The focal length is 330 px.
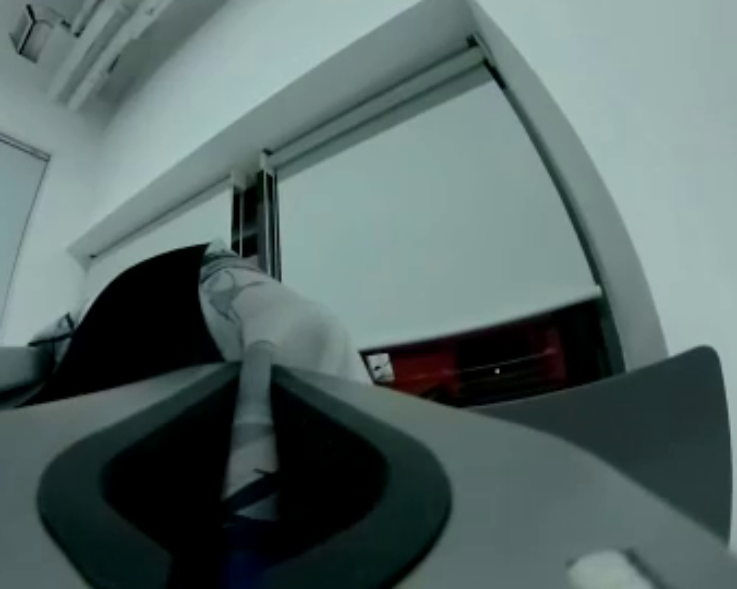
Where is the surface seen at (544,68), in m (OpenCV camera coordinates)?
(0.312, -0.335, 0.460)

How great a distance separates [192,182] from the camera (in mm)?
1005

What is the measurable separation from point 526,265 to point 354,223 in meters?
0.39

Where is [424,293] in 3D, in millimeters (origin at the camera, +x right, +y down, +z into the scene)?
(113, -1, 707)

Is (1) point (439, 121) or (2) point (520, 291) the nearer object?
(2) point (520, 291)

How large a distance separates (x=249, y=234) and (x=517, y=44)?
2.820 feet

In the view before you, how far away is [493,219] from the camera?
2.194ft

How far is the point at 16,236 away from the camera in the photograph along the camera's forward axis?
1071 mm

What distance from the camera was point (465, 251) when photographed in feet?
2.25

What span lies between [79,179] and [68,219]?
0.28m

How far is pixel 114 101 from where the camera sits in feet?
5.31

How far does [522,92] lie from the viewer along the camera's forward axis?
23.95 inches

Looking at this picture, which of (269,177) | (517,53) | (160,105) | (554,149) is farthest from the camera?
(160,105)

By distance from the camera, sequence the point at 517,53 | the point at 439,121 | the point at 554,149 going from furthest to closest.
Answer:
the point at 439,121 → the point at 554,149 → the point at 517,53

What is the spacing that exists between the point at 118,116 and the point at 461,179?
204.7 centimetres

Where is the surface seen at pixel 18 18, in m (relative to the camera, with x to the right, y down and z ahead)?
(-2.276, -1.806, 0.851)

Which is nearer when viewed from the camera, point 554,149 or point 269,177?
point 554,149

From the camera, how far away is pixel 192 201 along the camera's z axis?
3.457 ft

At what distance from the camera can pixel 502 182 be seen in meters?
0.67

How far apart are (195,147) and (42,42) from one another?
69.26 inches

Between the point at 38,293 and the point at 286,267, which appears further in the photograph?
the point at 38,293

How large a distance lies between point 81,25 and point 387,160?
2054mm

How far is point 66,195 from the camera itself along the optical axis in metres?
1.32
